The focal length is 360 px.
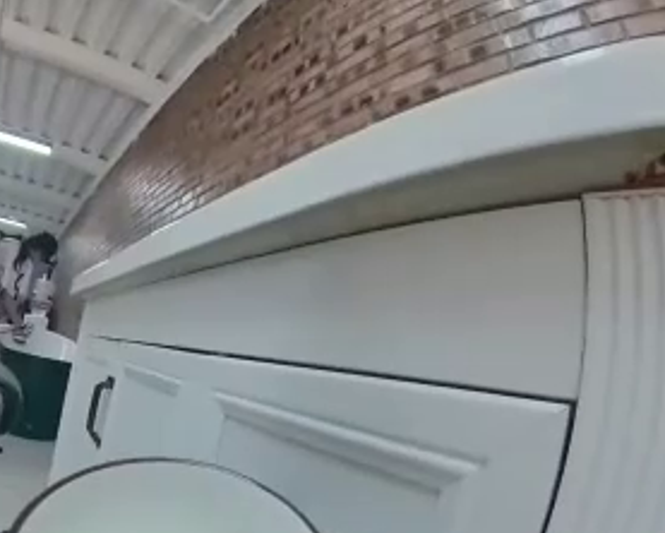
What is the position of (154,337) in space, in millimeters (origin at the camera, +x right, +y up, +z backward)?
(-228, -87, -431)

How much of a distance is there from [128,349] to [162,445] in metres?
0.211

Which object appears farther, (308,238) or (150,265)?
(150,265)

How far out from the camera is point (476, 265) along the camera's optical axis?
0.678 feet

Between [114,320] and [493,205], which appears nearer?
[493,205]

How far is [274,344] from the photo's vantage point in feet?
0.919

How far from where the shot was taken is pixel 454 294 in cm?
20.8

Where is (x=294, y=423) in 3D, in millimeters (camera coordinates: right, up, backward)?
(-21, -105, -235)

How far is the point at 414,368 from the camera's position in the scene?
205mm

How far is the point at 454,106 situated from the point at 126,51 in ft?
11.073

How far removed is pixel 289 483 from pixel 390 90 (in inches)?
42.61

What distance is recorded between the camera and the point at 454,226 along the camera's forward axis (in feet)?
0.735

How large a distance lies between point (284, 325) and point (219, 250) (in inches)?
4.34

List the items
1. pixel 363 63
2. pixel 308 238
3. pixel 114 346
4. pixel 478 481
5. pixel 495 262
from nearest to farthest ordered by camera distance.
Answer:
pixel 478 481
pixel 495 262
pixel 308 238
pixel 114 346
pixel 363 63

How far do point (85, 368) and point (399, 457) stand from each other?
2.329 feet

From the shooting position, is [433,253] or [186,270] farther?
[186,270]

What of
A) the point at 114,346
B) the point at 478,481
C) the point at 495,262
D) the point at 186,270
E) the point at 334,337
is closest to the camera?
the point at 478,481

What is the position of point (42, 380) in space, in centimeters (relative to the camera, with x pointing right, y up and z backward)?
(-159.1, -57.9, -150.9)

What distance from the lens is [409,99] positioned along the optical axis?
102.0 cm

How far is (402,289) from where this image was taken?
0.230 metres

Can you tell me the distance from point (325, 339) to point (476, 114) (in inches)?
6.24

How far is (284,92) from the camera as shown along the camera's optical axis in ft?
4.758

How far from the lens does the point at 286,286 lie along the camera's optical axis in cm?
29.6
